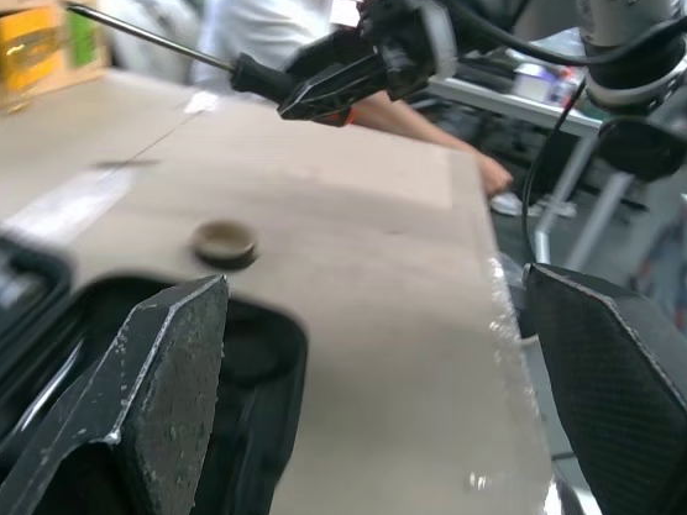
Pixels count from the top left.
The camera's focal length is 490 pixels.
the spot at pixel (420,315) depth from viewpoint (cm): 37.1
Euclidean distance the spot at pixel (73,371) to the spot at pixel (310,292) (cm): 17.3
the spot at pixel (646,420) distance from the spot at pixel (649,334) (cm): 1.2
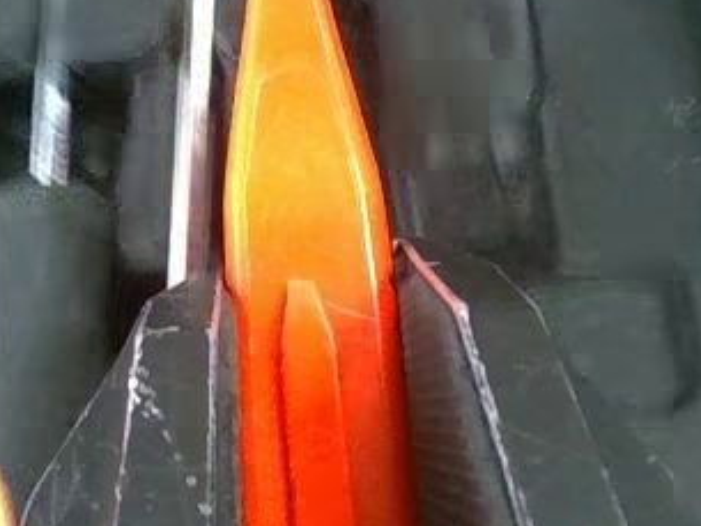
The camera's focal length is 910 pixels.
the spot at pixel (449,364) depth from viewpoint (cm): 7.7
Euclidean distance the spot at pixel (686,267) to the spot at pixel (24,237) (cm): 8.4
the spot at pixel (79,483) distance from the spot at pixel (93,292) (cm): 5.2
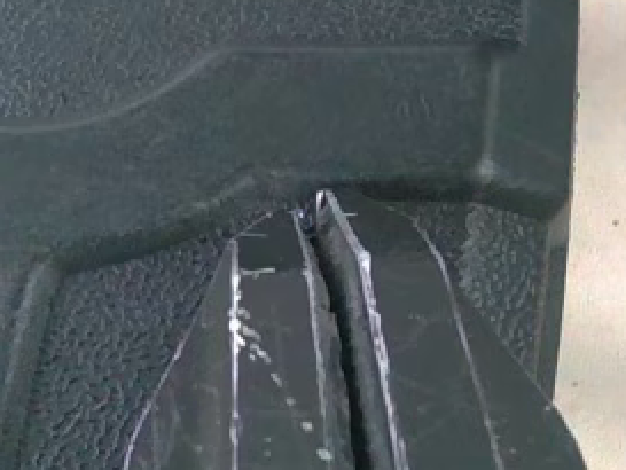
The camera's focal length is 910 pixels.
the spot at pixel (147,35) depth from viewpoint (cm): 10.8
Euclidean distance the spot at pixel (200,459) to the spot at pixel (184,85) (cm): 5.4
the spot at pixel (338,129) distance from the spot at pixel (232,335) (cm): 3.8
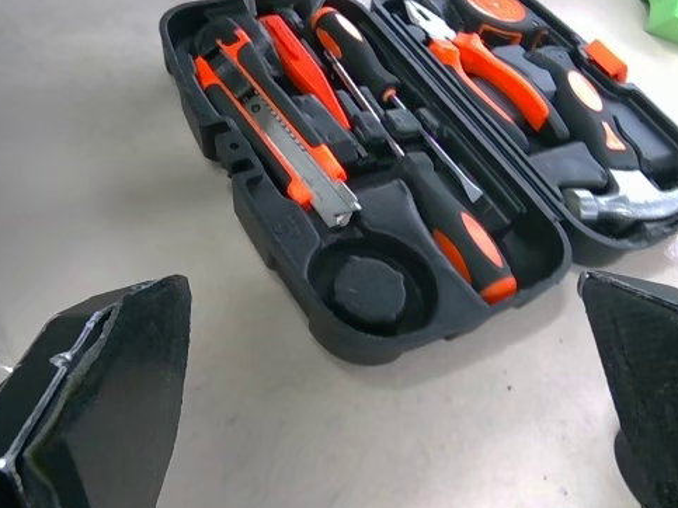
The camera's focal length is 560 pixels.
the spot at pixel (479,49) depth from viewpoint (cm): 35.0
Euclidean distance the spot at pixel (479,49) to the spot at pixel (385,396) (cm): 23.3
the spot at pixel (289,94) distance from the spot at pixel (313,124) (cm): 3.6
